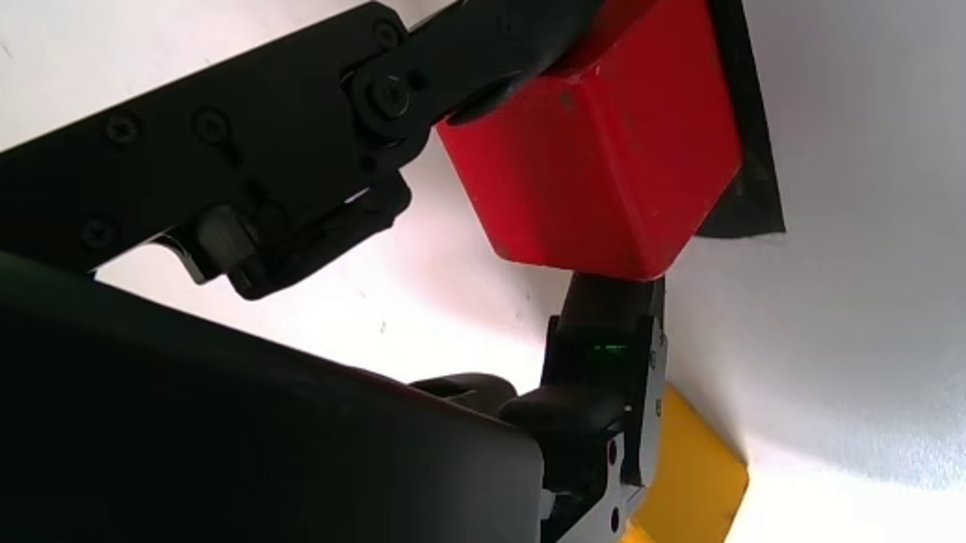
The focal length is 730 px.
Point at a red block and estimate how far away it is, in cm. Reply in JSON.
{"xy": [608, 160], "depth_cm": 12.7}
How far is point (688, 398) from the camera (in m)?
0.246
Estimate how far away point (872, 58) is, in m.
0.149
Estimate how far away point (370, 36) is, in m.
0.095
